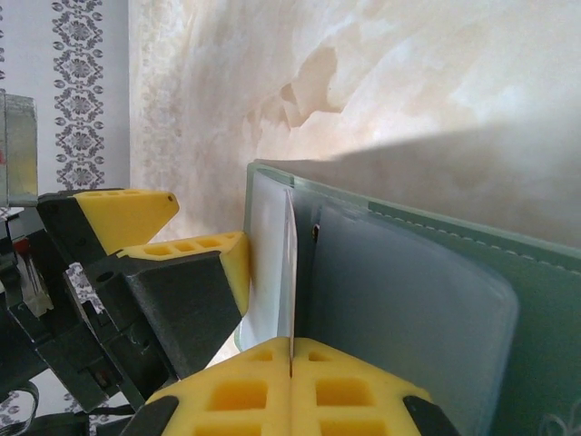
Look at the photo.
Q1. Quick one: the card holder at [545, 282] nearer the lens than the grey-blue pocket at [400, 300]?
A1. yes

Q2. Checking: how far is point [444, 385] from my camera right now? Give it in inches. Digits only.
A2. 3.1

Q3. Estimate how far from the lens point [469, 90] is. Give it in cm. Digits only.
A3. 8.5

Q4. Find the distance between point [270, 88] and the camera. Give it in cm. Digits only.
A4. 16.9

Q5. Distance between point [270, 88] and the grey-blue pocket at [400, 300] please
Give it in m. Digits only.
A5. 0.121

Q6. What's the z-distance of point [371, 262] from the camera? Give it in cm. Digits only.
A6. 9.9

